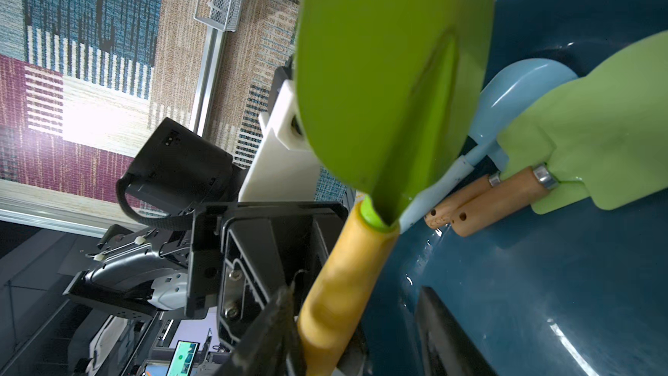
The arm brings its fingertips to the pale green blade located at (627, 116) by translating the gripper 15.6 centimetres to the right, 3.9 centimetres up and 7.9 centimetres forward.
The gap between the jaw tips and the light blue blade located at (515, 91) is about 20.7 centimetres.
